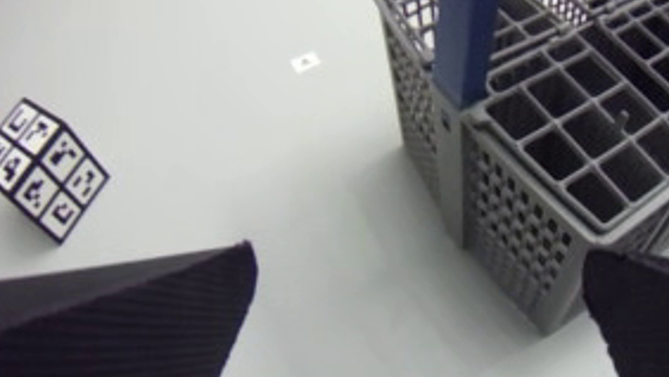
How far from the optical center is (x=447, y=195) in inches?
9.80

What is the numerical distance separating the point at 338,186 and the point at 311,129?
0.154 feet

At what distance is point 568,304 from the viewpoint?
20.1 centimetres

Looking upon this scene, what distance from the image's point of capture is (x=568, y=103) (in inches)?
6.93

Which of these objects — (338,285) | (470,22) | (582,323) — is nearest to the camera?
(470,22)

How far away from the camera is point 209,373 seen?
92 millimetres

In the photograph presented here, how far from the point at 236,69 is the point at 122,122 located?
94 mm

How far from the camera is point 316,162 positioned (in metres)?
0.324

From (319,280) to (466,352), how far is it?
0.279ft

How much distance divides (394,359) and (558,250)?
4.49 inches

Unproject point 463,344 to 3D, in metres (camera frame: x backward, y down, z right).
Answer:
(-0.251, 0.078, 0.061)

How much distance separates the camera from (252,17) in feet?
1.343

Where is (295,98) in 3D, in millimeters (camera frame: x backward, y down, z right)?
(-355, -59, -27)

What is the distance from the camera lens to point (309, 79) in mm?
361

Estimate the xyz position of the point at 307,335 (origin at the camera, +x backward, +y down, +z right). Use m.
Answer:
(-0.269, 0.075, -0.015)

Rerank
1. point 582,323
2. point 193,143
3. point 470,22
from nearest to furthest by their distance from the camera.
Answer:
point 470,22, point 582,323, point 193,143

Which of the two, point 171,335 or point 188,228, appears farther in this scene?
point 188,228

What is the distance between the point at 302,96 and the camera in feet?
1.164

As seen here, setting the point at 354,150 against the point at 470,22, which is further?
the point at 354,150

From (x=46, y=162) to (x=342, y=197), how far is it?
18.4 cm

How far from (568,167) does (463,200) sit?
6.8 cm

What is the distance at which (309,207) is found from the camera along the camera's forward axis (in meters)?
0.309

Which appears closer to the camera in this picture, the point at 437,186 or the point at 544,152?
the point at 544,152
